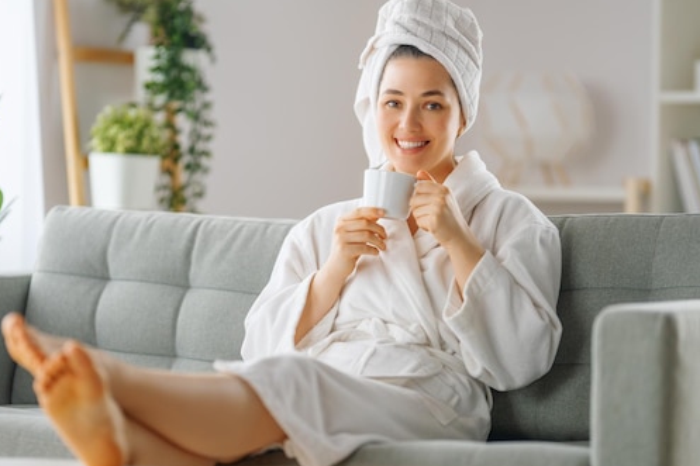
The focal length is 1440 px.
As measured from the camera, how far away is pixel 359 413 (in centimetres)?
213

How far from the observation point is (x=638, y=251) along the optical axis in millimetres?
2450

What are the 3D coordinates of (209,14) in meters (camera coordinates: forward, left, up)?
(4.76, 0.46, 0.72)

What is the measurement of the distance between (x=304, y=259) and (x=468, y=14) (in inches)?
20.4

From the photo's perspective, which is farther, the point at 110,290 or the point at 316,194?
the point at 316,194

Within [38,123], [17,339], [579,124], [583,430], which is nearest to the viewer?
[17,339]

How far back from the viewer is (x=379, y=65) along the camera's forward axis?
8.33 ft

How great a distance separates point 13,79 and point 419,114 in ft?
6.34

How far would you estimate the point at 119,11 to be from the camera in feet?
14.6

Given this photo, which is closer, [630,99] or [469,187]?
[469,187]

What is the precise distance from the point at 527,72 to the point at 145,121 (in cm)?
168

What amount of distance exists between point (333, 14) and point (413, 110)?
276 cm

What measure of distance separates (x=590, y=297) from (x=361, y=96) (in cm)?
55

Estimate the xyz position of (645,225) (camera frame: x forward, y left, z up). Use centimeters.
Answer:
(246, -50, 1)

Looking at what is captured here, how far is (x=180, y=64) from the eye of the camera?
4.30 m

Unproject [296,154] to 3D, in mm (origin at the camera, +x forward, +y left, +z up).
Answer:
(5086, 189, 278)

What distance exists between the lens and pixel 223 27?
4802 mm

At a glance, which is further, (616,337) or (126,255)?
(126,255)

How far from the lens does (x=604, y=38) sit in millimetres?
5134

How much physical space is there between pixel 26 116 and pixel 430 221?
2.11 metres

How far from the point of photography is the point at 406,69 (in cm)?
249

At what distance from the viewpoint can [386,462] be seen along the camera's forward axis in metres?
2.02

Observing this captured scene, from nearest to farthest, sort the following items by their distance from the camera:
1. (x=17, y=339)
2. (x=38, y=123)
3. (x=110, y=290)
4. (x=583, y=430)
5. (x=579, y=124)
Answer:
(x=17, y=339)
(x=583, y=430)
(x=110, y=290)
(x=38, y=123)
(x=579, y=124)
